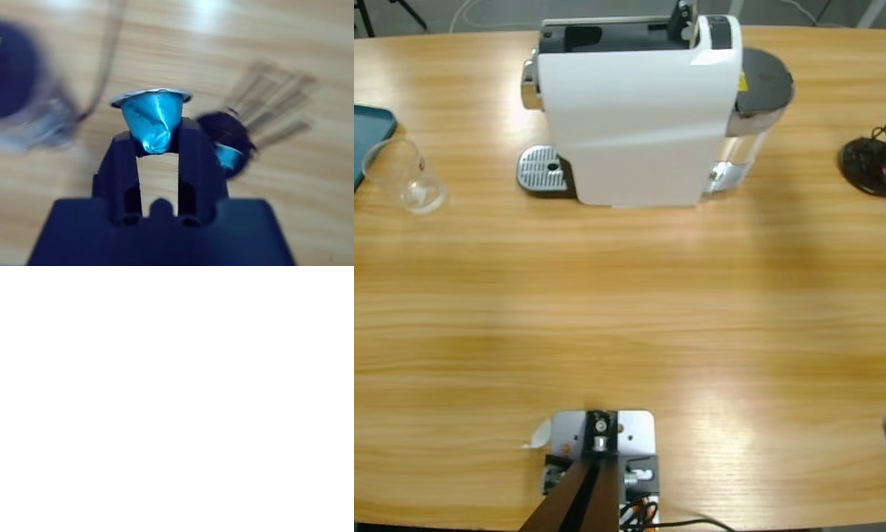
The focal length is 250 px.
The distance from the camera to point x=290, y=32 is forty-eight centimetres.
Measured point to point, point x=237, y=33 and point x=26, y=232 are forty-seven centimetres apart.
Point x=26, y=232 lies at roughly thirty-two centimetres from the camera.
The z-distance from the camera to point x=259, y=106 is forty-three centimetres.
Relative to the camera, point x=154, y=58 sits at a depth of forty-three centimetres.
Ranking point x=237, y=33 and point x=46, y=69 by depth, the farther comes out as point x=237, y=33.
